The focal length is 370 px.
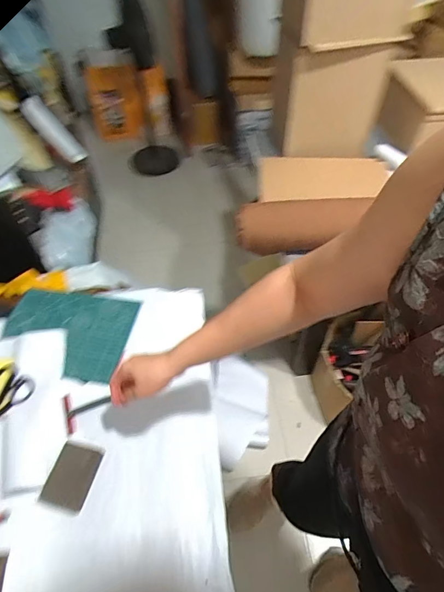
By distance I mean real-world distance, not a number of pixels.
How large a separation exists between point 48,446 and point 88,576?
0.752 ft

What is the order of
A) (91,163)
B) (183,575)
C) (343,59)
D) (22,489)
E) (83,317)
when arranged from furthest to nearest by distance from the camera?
(91,163), (343,59), (83,317), (22,489), (183,575)

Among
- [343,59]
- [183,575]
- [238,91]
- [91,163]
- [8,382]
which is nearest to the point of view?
[183,575]

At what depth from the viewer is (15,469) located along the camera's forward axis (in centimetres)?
63.5

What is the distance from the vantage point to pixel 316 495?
0.712 metres

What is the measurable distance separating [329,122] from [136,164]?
1519 millimetres

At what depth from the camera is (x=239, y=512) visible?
44.81 inches

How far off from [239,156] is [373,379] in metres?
2.230

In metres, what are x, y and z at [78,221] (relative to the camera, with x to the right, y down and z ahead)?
(-0.596, -0.307, 1.518)

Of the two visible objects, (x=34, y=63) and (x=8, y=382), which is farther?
(x=34, y=63)

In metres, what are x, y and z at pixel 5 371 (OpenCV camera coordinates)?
(-0.431, 0.151, 0.730)

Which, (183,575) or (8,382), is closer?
(183,575)

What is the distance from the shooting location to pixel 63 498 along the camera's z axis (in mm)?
603

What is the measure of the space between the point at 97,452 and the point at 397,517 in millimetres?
502

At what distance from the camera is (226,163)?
7.758 ft

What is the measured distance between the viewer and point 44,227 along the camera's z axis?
52.11 inches

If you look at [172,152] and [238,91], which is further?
[172,152]

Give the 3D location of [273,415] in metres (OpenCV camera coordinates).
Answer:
(0.195, 0.451, 1.380)

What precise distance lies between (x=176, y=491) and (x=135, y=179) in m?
1.983

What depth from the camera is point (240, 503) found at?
3.821 feet

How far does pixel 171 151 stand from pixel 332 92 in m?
1.522

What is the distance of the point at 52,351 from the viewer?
0.770 metres

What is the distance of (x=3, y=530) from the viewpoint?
1.917 feet
